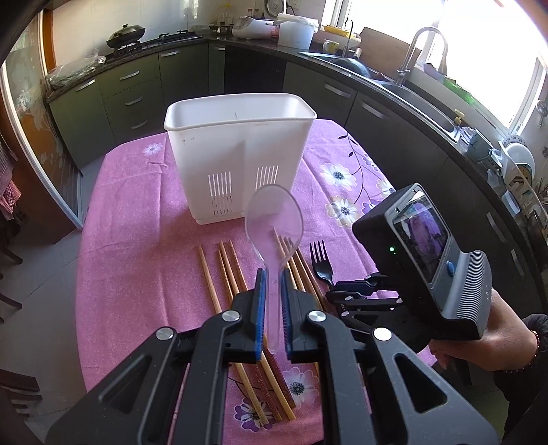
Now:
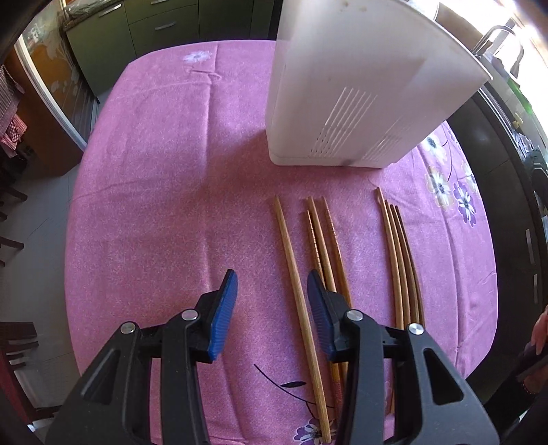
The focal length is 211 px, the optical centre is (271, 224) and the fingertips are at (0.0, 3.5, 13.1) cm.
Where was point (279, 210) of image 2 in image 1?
[201, 252]
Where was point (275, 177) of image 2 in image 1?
[199, 233]
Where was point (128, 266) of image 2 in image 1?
[117, 292]
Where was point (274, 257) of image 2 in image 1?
[200, 280]
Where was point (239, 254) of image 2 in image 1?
[179, 280]
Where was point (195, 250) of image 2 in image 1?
[155, 279]
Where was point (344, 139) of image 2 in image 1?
[230, 201]
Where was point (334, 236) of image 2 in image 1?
[237, 263]
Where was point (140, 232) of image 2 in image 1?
[123, 272]
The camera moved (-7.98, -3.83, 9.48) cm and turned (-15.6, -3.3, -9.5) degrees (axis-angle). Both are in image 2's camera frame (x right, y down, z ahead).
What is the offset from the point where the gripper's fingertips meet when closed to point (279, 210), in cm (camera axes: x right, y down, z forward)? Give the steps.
Match in image 1: (201, 252)
Lens distortion: too large to triangulate
Depth by eye ≈ 16.5 cm
Right of the camera = (x - centre x) * depth / focal length = (279 - 271) * 16.5 / 211 = 0.6 cm
Down from the camera = (y - centre y) * depth / focal length = (210 - 224) * 16.5 / 211 = -1.1 cm
From the fingertips = (right, down, depth) - fingertips = (0.6, -1.1, 16.5) - (0.0, 3.5, 13.1) = (0.6, -4.6, 3.4) cm
Would the fingertips close on that exact spot? no
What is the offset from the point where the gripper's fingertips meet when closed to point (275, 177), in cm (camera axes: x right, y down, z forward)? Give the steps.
Match in image 1: (199, 233)
Lens distortion: too large to triangulate
Depth by eye ≈ 17.6 cm
Right of the camera = (x - centre x) * depth / focal length = (275 - 271) * 17.6 / 211 = 0.3 cm
Down from the camera = (y - centre y) * depth / focal length = (177 - 224) * 17.6 / 211 = -3.9 cm
From the fingertips = (right, down, depth) - fingertips = (0.3, -3.9, 17.6) - (0.0, 3.5, 13.1) = (0.3, -7.4, 4.5) cm
Would the fingertips close on that exact spot? no
